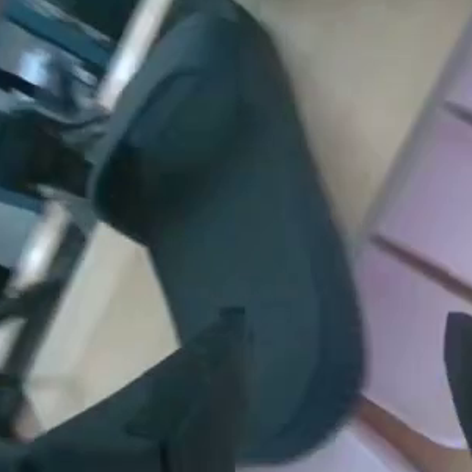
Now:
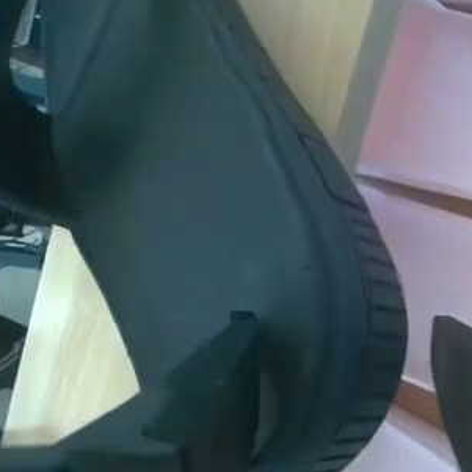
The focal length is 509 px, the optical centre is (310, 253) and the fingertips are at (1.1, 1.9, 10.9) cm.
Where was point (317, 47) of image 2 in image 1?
[357, 160]
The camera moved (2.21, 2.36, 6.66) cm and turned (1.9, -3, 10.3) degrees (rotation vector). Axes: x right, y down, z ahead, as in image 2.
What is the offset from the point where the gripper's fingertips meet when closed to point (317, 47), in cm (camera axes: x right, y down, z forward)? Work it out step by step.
In image 1: (357, 160)
Lens distortion: small
With the camera's turn undone = (357, 160) rotated by (-1.9, 3, -10.3) degrees = (368, 168)
Parallax in y = 168 - 47 = 121 px
Pixels from centre = 168 - 253 = -85 px
Depth = (focal length * move down - pixels from centre * move ahead) / parallax = (509 * 2.36 - (-85) * 6.66) / 121 = (1201.24 - (-566.1)) / 121 = 1767.34 / 121 = 14.6 cm
Right of the camera = (x - centre x) * depth / focal length = (317 - 310) * 14.6 / 509 = 0.2 cm
Down from the camera = (y - centre y) * depth / focal length = (47 - 253) * 14.6 / 509 = -5.9 cm
From the fingertips = (right, down, depth) - fingertips = (0.2, -5.9, 14.6) - (1.1, 1.9, 10.9) = (-0.9, -7.8, 3.7) cm
Between the fingers? no
